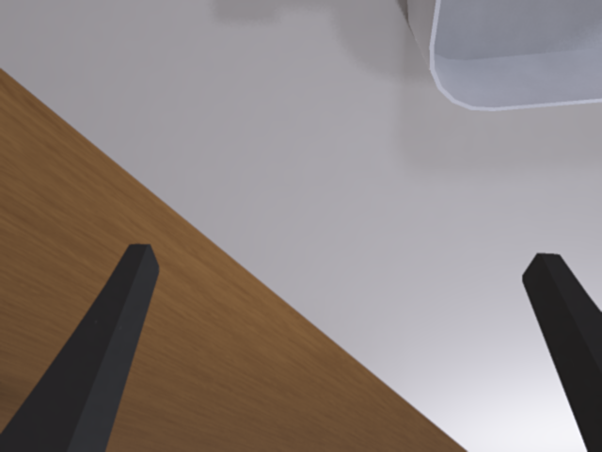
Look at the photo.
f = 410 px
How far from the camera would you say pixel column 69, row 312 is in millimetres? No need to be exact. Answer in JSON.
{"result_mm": 1936}
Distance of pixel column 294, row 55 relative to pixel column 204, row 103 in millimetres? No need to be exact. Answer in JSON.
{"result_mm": 68}
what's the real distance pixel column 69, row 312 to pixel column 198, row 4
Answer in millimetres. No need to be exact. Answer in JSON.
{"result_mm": 2060}
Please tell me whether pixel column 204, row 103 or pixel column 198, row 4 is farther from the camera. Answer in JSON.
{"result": "pixel column 204, row 103"}
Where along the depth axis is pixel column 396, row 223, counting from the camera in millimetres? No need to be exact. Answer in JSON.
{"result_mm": 366}
